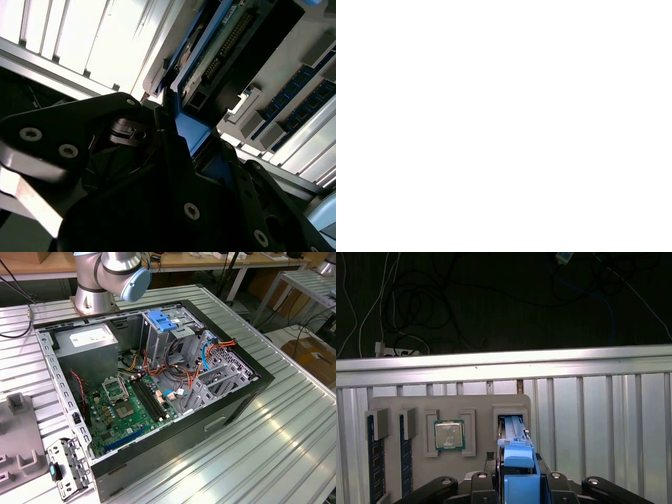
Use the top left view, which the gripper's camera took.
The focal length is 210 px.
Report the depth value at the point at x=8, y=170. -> Around 0.064 meters.
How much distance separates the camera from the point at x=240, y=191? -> Around 0.084 meters.
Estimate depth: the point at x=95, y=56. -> Around 0.253 meters.
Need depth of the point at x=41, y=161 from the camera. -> Around 0.062 meters.
